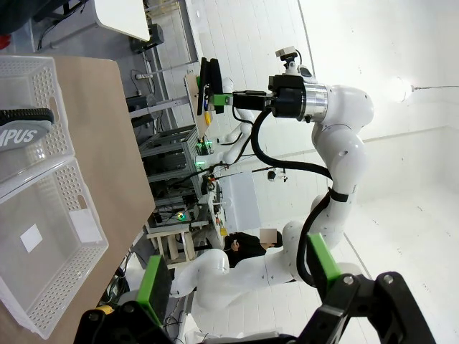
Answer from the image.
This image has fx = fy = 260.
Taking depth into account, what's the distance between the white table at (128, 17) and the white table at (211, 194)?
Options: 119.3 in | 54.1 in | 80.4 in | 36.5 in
80.4 in
